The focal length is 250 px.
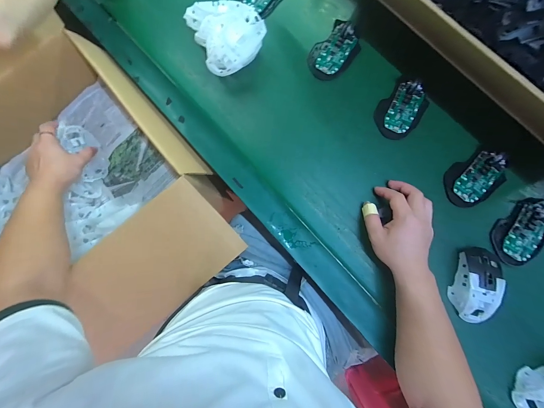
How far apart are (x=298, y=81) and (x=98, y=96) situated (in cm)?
45.9

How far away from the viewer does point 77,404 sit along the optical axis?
6.90 inches

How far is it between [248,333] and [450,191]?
40.0cm

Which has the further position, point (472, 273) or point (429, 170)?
point (429, 170)

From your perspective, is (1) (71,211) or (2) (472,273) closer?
(2) (472,273)

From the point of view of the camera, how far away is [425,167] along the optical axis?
0.440 m

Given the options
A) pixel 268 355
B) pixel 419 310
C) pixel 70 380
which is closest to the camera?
pixel 70 380

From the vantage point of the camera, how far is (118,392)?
19.3cm

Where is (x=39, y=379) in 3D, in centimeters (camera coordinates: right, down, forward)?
(-18.4, 13.9, 19.7)

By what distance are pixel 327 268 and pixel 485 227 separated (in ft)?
0.894

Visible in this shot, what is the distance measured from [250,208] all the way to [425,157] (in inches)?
12.69

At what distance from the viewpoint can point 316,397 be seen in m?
0.271

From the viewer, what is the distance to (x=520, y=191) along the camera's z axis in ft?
1.383

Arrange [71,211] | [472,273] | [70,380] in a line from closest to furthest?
1. [70,380]
2. [472,273]
3. [71,211]

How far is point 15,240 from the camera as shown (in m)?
0.326

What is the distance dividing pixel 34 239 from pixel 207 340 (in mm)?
280

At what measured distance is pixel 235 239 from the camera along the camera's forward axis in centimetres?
46.6

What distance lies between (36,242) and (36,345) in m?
0.168

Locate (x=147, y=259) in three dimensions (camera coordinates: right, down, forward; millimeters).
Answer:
(-210, 94, 417)

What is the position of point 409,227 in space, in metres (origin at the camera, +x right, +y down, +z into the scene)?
(0.198, 0.033, 0.362)

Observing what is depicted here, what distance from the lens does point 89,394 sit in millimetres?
184

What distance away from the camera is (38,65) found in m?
0.455
